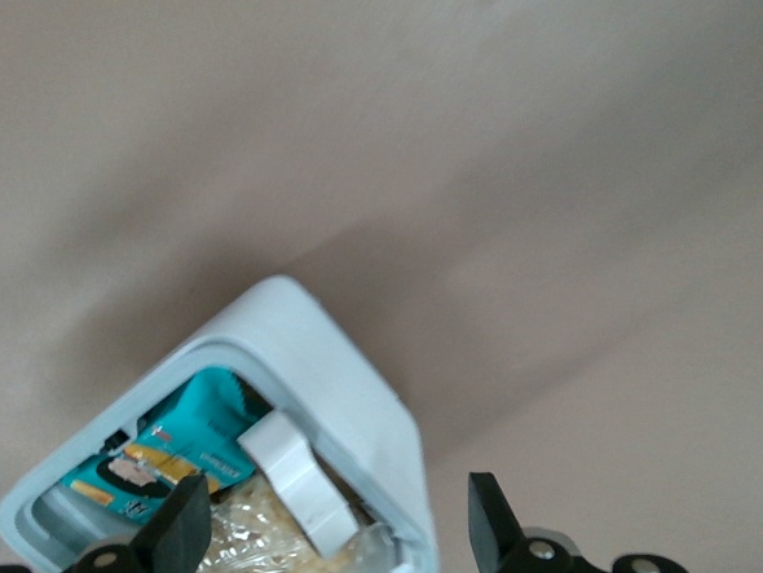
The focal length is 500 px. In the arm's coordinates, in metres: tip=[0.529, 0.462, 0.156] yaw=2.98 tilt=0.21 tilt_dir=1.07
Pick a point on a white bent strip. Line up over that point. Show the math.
White bent strip: pixel (294, 490)
Going straight down, the gripper lands at: (349, 430)
Gap right in the image ≈ -0.019 m
Gap up in the image ≈ -0.013 m
Image right, in the arm's axes = (cos(yaw), sin(yaw)) = (cos(2.98), sin(2.98)) = (-0.987, 0.161)
Image up, in the arm's axes = (-sin(yaw), cos(yaw)) = (-0.161, -0.987)
Move = gap right · image right + gap up · image up = -0.019 · (-0.987, 0.161) + (-0.013) · (-0.161, -0.987) = (0.021, 0.010) m
New position = tip + move = (0.529, 0.462) + (0.021, 0.010) = (0.550, 0.472) m
Distance to move = √(0.021² + 0.010²) = 0.023 m
Lined up to begin with (within 0.02 m)? 0.023 ≥ 0.02, so no
